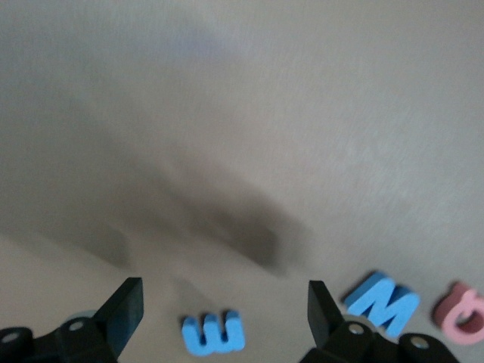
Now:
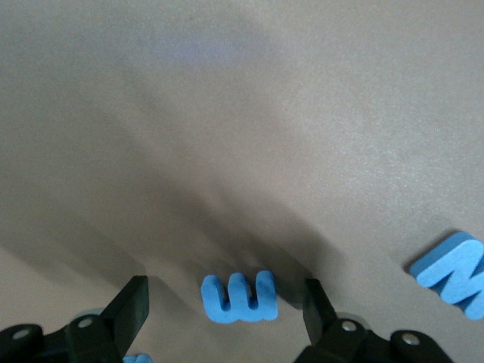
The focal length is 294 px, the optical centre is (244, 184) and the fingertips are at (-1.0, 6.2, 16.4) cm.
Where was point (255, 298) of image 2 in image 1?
[226, 333]
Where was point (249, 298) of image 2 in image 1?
[221, 333]
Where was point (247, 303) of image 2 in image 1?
[220, 337]
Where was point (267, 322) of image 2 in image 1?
[236, 352]
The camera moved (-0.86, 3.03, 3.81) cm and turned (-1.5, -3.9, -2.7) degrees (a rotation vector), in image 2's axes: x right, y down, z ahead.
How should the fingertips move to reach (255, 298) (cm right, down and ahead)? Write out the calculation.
Same point in image 1: (226, 333)
Lens distortion: small
Without the rotation = (226, 333) rotated by (1.5, 3.9, 2.7) degrees = (239, 323)
Shift in y = 323 - 298 = 25 px
Pixels from centre = 323 - 184 = 139 px
Depth = (focal length × move down - pixels from centre × move ahead) / shift = (294 × 3.03 - 139 × 3.81) / 25 = (890.82 - 529.59) / 25 = 361.23 / 25 = 14.4 cm
Right of the camera = (x - centre x) × depth / focal length = (255 - 244) × 14.4 / 294 = 0.5 cm
Down from the camera = (y - centre y) × depth / focal length = (298 - 184) × 14.4 / 294 = 5.6 cm
From the fingertips = (right, down, depth) - fingertips = (0.5, 5.6, 14.4) - (-1.0, 6.2, 16.4) = (1.5, -0.6, -2.0) cm
If I closed now, would that point be between the fingertips? yes
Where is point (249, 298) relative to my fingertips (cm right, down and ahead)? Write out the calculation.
Same point in image 1: (221, 333)
Lens distortion: small
Without the rotation = (221, 333) rotated by (1.5, 3.9, 2.7) degrees = (235, 322)
Shift in y = 322 - 298 = 24 px
Pixels from centre = 322 - 184 = 138 px
Depth = (focal length × move down - pixels from centre × move ahead) / shift = (294 × 3.03 - 138 × 3.81) / 24 = (890.82 - 525.78) / 24 = 365.04 / 24 = 15.2 cm
Right of the camera = (x - centre x) × depth / focal length = (249 - 244) × 15.2 / 294 = 0.3 cm
Down from the camera = (y - centre y) × depth / focal length = (298 - 184) × 15.2 / 294 = 5.9 cm
From the fingertips = (right, down, depth) - fingertips = (0.3, 5.9, 15.2) - (-1.0, 6.2, 16.4) = (1.3, -0.3, -1.2) cm
If I closed now, would that point be between the fingertips? yes
